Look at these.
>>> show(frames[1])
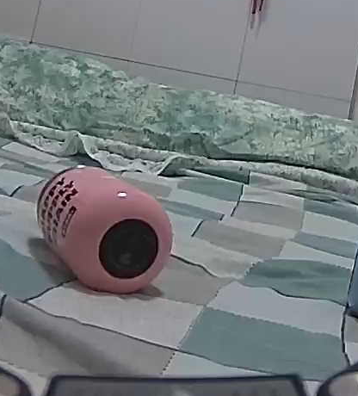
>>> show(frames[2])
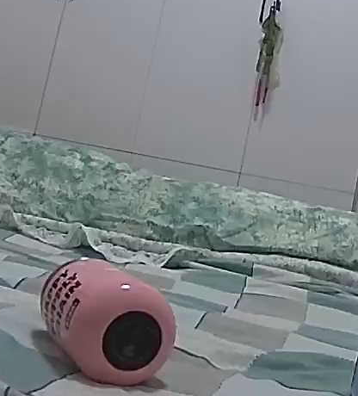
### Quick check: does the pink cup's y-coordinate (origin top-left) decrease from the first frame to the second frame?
no

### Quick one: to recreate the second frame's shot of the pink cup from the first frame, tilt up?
yes

